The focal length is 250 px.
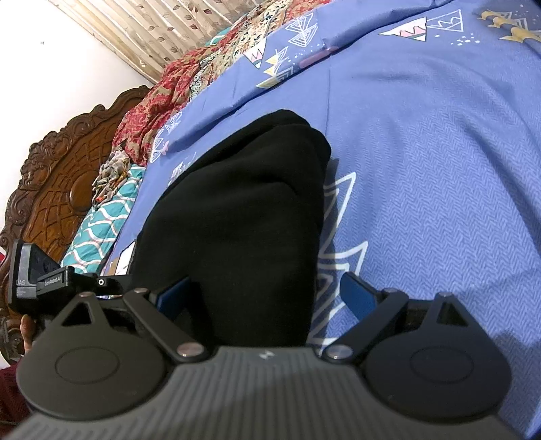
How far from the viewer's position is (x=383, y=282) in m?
0.12

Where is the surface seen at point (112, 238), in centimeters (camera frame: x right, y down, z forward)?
(-52.4, 6.9, 75.3)

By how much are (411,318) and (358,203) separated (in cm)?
10.0

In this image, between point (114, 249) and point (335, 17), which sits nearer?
point (335, 17)

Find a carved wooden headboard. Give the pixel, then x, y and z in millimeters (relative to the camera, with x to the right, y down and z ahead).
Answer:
[61,189], at (-963, -138, 900)

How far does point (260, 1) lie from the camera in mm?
910

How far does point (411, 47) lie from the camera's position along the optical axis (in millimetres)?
215

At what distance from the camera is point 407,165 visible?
142 millimetres

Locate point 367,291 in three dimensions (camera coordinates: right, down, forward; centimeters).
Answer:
(4.3, 3.1, 9.8)

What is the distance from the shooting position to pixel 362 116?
210mm

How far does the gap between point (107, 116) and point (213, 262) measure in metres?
1.46

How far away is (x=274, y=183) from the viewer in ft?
0.49

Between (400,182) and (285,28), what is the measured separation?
19.88 inches

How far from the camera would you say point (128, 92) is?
1277 millimetres

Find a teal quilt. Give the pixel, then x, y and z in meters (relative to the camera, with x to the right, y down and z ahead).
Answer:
[101,223], at (-0.579, 0.016, 0.760)

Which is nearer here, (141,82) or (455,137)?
(455,137)

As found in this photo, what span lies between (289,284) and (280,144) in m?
0.09

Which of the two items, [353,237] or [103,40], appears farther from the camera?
[103,40]

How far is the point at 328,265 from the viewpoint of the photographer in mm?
154
